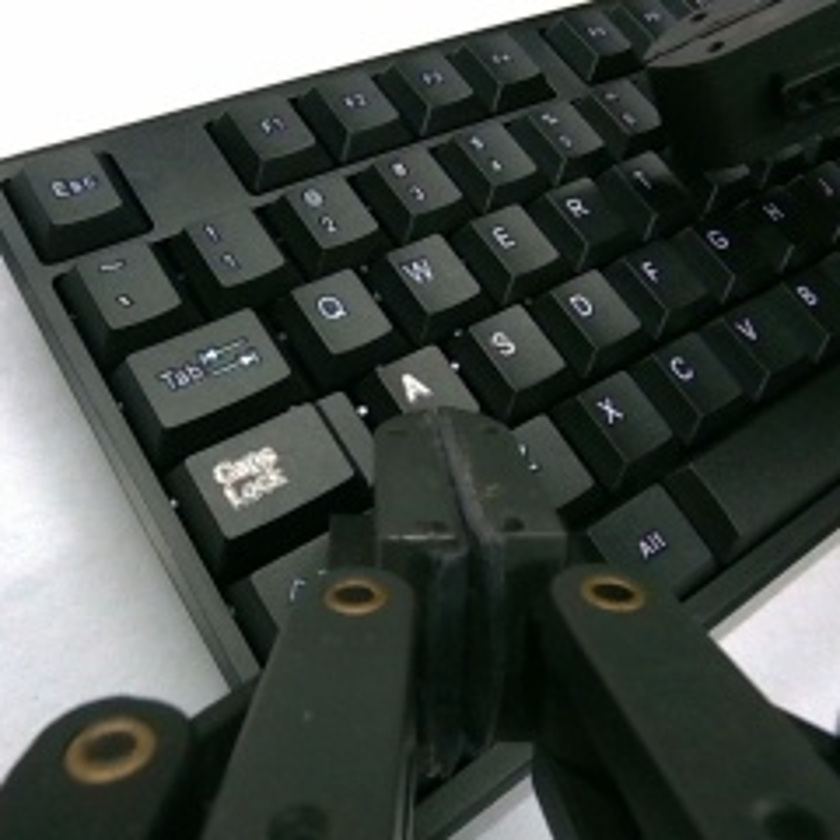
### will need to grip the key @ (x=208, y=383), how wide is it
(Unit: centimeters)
1.7 cm

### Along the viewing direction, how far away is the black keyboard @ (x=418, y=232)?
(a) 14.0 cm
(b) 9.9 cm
(a)

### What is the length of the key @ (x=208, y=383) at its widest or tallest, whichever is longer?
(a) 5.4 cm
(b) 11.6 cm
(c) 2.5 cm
(c)

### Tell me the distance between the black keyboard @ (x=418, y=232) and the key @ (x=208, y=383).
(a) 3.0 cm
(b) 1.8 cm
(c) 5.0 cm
(c)

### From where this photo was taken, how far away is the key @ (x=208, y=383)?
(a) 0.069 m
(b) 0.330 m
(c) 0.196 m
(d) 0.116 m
(d)

